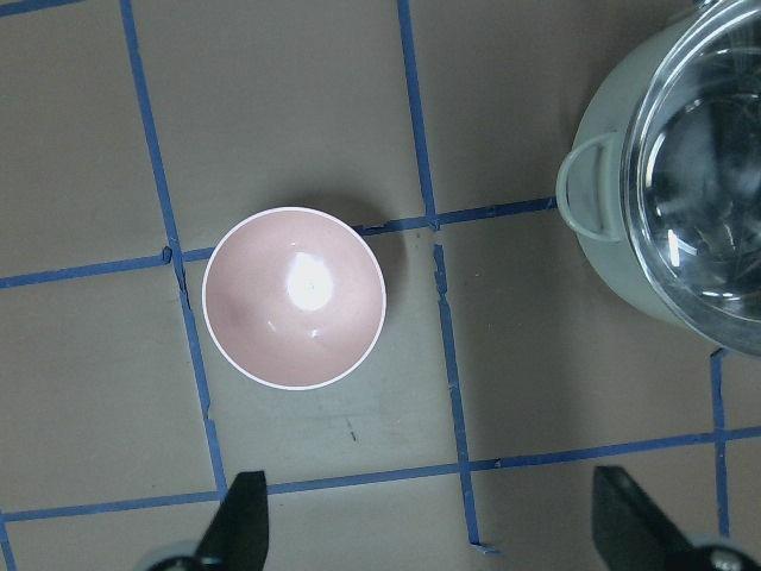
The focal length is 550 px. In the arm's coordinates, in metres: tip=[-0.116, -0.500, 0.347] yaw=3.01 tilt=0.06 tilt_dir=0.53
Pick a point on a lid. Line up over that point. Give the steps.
Lid: pixel (691, 183)
Spot straight below the gripper: (415, 296)
Error right in the picture ≈ 0.215 m
Error up in the picture ≈ 0.098 m
Picture right, in the arm's axes = (cos(yaw), sin(yaw)) = (cos(3.01), sin(3.01)) = (-0.991, 0.131)
Picture up, in the arm's axes = (-sin(yaw), cos(yaw)) = (-0.131, -0.991)
Move = error right × picture right + error up × picture up = 0.215 × (-0.991, 0.131) + 0.098 × (-0.131, -0.991) = (-0.226, -0.069) m
Goal = tip + move = (-0.116, -0.500) + (-0.226, -0.069) = (-0.342, -0.569) m
Distance to move = √((-0.226)² + (-0.069)²) = 0.236 m
Lined up before the move (within 0.02 m)? 0.236 ≥ 0.02, so no
